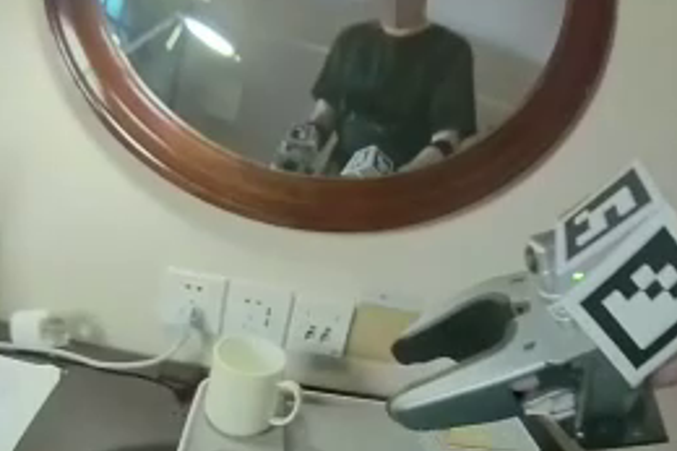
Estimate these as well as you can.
the white mug at (248,368) width across (millimeters) = 98
